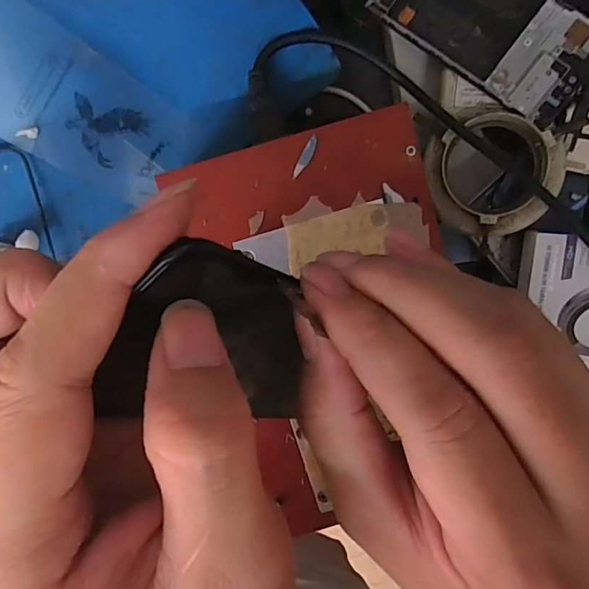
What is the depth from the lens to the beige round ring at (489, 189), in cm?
32.0
